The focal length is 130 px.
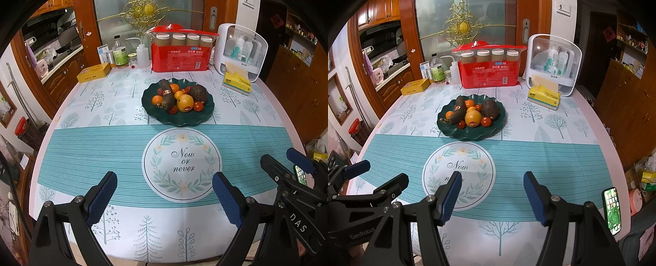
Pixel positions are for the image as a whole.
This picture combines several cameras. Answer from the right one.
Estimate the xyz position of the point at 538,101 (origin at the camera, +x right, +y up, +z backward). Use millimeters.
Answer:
(194, 165, -484)

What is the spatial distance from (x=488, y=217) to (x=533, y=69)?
586mm

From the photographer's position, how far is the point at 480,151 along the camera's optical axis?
1.157 ft

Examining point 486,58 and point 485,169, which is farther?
point 486,58

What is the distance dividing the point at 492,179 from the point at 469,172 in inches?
2.40

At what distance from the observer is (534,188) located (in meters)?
0.092

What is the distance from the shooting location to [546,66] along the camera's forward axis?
0.525m

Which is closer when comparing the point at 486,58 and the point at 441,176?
the point at 441,176

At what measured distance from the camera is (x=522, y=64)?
0.623 meters

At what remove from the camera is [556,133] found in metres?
0.390

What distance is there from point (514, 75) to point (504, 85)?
0.077 m

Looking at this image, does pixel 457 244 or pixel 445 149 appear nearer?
pixel 457 244

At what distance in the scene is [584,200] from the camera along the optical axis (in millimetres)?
240

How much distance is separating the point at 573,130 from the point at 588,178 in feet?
0.636

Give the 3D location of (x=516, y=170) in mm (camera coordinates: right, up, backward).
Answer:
(61, -77, -314)

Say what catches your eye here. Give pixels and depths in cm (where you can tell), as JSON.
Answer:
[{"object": "tissue pack", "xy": [545, 96], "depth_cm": 45.0}, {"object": "yellow tin", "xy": [415, 87], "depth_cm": 59.0}, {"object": "table", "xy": [592, 115], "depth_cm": 46.2}, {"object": "plate", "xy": [455, 134], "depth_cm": 38.3}, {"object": "lit phone", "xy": [612, 211]}, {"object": "dark banana", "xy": [458, 110], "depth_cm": 38.6}]

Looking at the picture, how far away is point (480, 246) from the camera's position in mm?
196

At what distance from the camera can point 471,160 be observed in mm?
335
